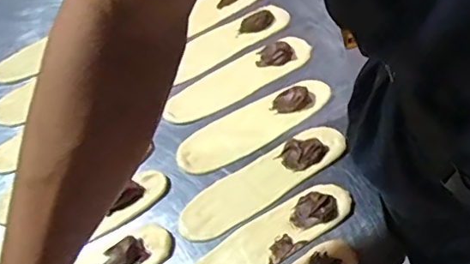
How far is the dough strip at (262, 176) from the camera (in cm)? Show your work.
Edge pixels: (178, 232), (342, 135)
Physical size ≈ 22.8 cm
Apparent size = √((342 − 178)² + (232 − 135)²) = 191 px
Focal length ≈ 520 px
Distance from the camera = focal length × physical size ÷ apparent size = 520 × 22.8 ÷ 191 = 62.1 cm
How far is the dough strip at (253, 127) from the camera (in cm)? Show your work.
Edge pixels: (176, 162), (330, 88)
Physical size ≈ 21.8 cm
Apparent size = √((330 − 176)² + (162 − 88)²) = 171 px
Distance from the camera = focal length × physical size ÷ apparent size = 520 × 21.8 ÷ 171 = 66.3 cm
